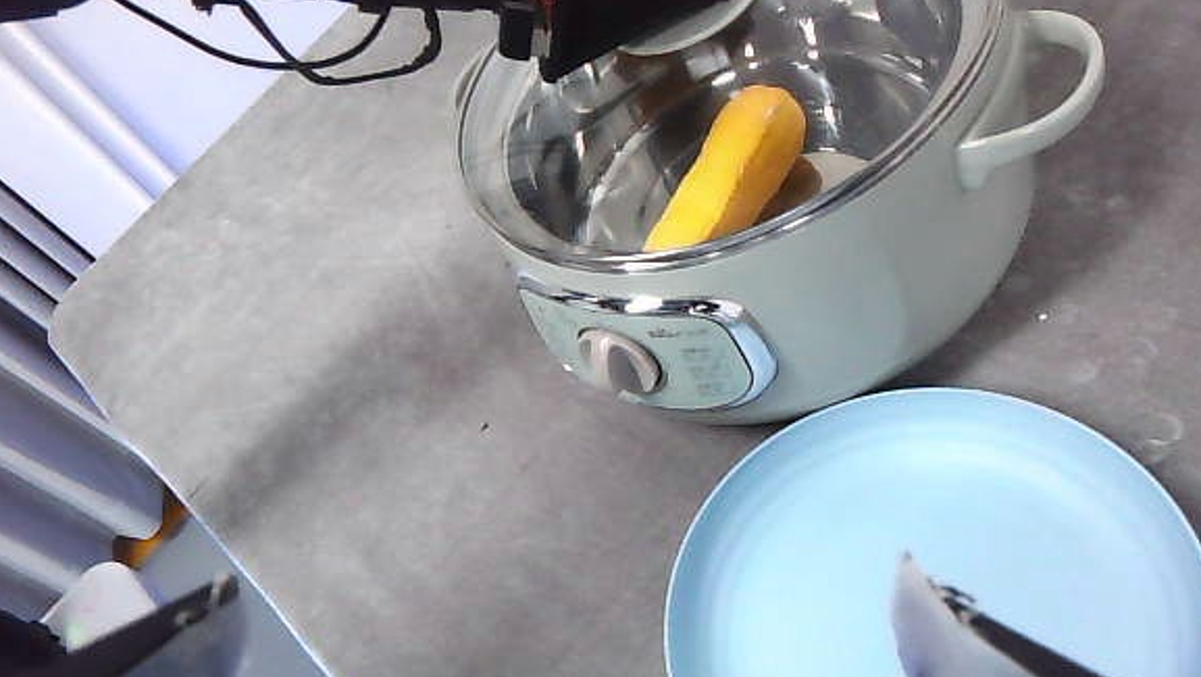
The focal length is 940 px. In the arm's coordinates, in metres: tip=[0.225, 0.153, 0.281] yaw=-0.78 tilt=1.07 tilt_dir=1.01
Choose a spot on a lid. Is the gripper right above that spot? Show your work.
Lid: pixel (877, 9)
Where the gripper would land: below the picture
Error right in the picture ≈ 0.090 m
Error up in the picture ≈ 0.378 m
Picture right, in the arm's axes = (cos(yaw), sin(yaw)) = (cos(-0.78), sin(-0.78)) = (0.711, -0.703)
Picture up, in the arm's axes = (-sin(yaw), cos(yaw)) = (0.703, 0.711)
Move = error right × picture right + error up × picture up = 0.090 × (0.711, -0.703) + 0.378 × (0.703, 0.711) = (0.330, 0.205) m
New position = tip + move = (0.225, 0.153) + (0.330, 0.205) = (0.555, 0.358) m
Distance to move = √(0.330² + 0.205²) = 0.388 m
Lined up (within 0.02 m)? 0.388 ≥ 0.02, so no
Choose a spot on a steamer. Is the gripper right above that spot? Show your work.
Steamer: pixel (810, 276)
Where the gripper would land: below the picture
Error right in the picture ≈ 0.036 m
Error up in the picture ≈ 0.203 m
Picture right, in the arm's axes = (cos(yaw), sin(yaw)) = (cos(-0.78), sin(-0.78)) = (0.711, -0.703)
Picture up, in the arm's axes = (-sin(yaw), cos(yaw)) = (0.703, 0.711)
Move = error right × picture right + error up × picture up = 0.036 × (0.711, -0.703) + 0.203 × (0.703, 0.711) = (0.168, 0.119) m
New position = tip + move = (0.225, 0.153) + (0.168, 0.119) = (0.393, 0.272) m
Distance to move = √(0.168² + 0.119²) = 0.206 m
Lined up (within 0.02 m)? 0.206 ≥ 0.02, so no
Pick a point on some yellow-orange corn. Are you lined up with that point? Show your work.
Yellow-orange corn: pixel (727, 161)
Where the gripper would land: below the picture
Error right in the picture ≈ 0.009 m
Error up in the picture ≈ 0.308 m
Picture right, in the arm's axes = (cos(yaw), sin(yaw)) = (cos(-0.78), sin(-0.78)) = (0.711, -0.703)
Picture up, in the arm's axes = (-sin(yaw), cos(yaw)) = (0.703, 0.711)
Move = error right × picture right + error up × picture up = 0.009 × (0.711, -0.703) + 0.308 × (0.703, 0.711) = (0.223, 0.213) m
New position = tip + move = (0.225, 0.153) + (0.223, 0.213) = (0.448, 0.366) m
Distance to move = √(0.223² + 0.213²) = 0.308 m
Lined up (within 0.02 m)? 0.308 ≥ 0.02, so no
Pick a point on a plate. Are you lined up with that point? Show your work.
Plate: pixel (812, 632)
Where the gripper would land: below the picture
Error right in the picture ≈ 0.006 m
Error up in the picture ≈ 0.110 m
Picture right, in the arm's axes = (cos(yaw), sin(yaw)) = (cos(-0.78), sin(-0.78)) = (0.711, -0.703)
Picture up, in the arm's axes = (-sin(yaw), cos(yaw)) = (0.703, 0.711)
Move = error right × picture right + error up × picture up = 0.006 × (0.711, -0.703) + 0.110 × (0.703, 0.711) = (0.082, 0.074) m
New position = tip + move = (0.225, 0.153) + (0.082, 0.074) = (0.307, 0.227) m
Distance to move = √(0.082² + 0.074²) = 0.110 m
Lined up (within 0.02 m)? 0.110 ≥ 0.02, so no
